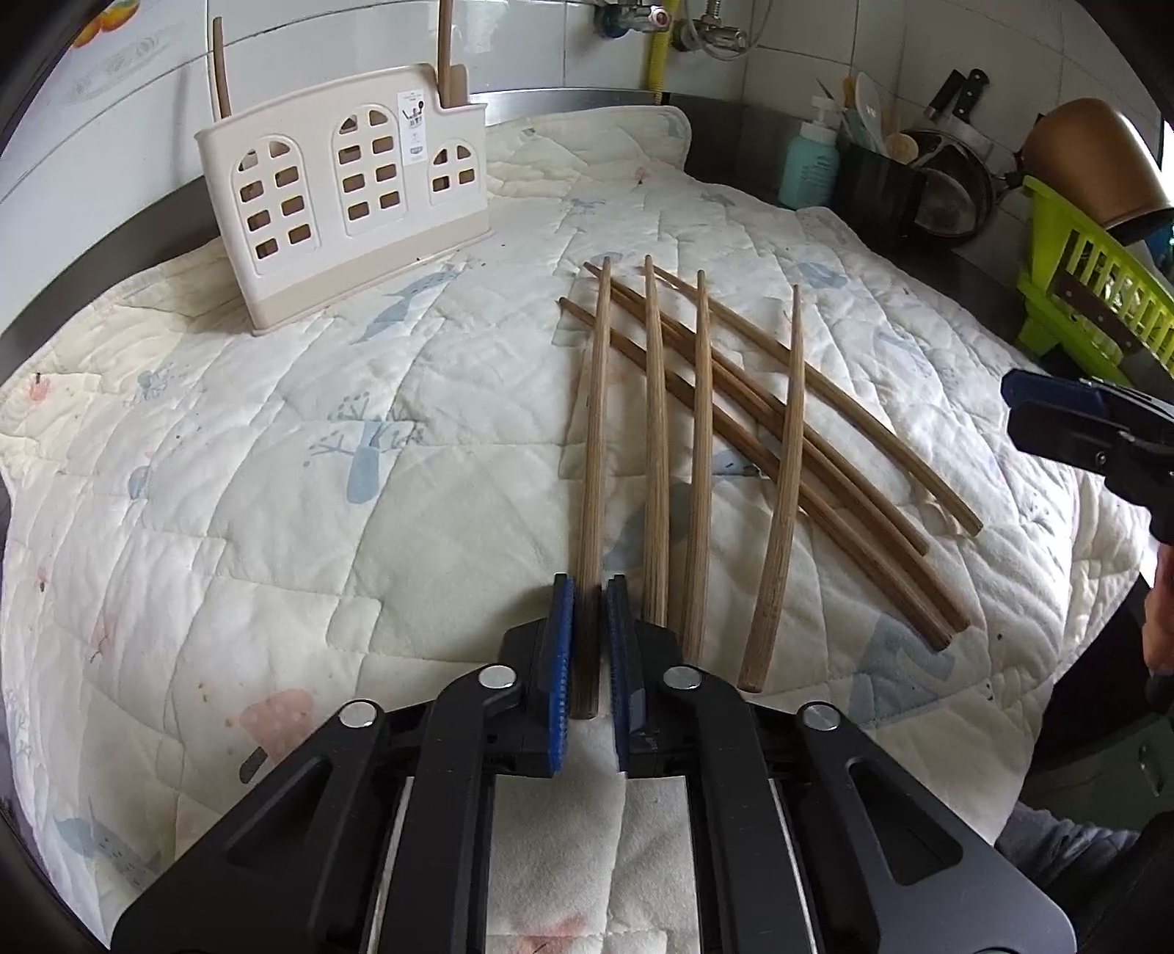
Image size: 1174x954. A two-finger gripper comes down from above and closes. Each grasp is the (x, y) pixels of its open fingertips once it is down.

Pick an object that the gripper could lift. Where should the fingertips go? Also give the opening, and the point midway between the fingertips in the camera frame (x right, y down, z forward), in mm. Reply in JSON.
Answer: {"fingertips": [[628, 349], [672, 357]], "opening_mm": 20, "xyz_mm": [26, -55, 197]}

